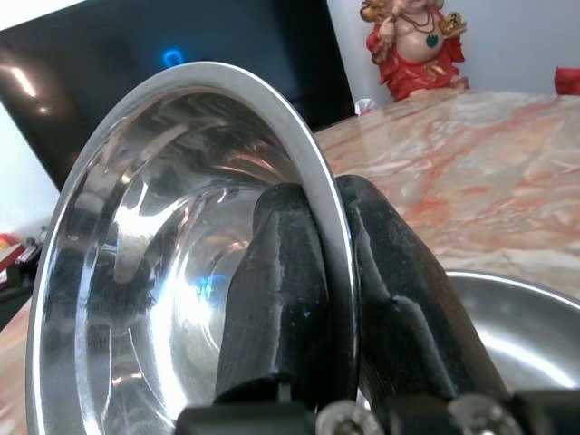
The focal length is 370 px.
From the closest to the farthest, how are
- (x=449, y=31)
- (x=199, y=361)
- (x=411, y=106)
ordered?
(x=199, y=361)
(x=411, y=106)
(x=449, y=31)

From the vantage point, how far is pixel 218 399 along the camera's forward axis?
0.204 feet

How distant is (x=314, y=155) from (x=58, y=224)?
0.420 ft

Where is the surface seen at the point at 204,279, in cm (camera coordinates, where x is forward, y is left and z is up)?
(15.1, 3.6, -2.7)

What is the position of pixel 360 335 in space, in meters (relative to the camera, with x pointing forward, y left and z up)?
(0.063, -0.012, -0.021)

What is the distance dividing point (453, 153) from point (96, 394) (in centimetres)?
45.3

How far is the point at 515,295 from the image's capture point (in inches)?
7.53

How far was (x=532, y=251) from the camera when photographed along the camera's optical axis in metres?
0.270

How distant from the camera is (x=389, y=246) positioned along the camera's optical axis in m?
0.063

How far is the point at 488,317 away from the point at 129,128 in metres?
0.201

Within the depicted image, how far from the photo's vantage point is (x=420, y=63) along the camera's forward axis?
3.938 feet

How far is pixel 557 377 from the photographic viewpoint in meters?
0.169

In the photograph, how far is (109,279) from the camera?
0.526ft

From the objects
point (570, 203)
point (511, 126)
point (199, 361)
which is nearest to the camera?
point (199, 361)

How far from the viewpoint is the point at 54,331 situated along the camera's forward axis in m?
0.149

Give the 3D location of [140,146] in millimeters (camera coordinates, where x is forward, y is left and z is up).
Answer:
(144, 60, 27)

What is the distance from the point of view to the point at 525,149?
40.6cm

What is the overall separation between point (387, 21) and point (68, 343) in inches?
49.37

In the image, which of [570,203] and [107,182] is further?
[570,203]

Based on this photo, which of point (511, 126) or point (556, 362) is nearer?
point (556, 362)

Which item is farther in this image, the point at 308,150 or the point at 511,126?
the point at 511,126

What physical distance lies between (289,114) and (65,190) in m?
0.116

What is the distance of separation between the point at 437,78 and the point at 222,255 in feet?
4.179
